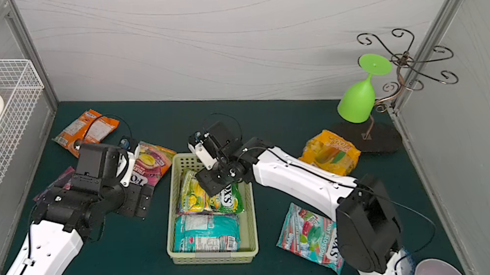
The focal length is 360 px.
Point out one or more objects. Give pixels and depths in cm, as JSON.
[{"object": "teal candy bag", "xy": [192, 232], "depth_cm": 90.6}, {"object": "green plastic wine glass", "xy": [357, 104], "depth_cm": 92.6}, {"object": "bronze wire glass stand", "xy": [368, 136], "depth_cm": 113.4}]
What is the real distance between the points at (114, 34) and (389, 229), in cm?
88.2
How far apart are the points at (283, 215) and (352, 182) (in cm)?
41.7
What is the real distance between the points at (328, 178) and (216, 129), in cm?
25.7
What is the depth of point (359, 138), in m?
1.14
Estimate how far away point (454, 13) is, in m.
1.00
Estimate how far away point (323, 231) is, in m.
0.59
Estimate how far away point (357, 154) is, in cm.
106.0
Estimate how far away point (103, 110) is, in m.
1.21
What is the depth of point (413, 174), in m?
1.08
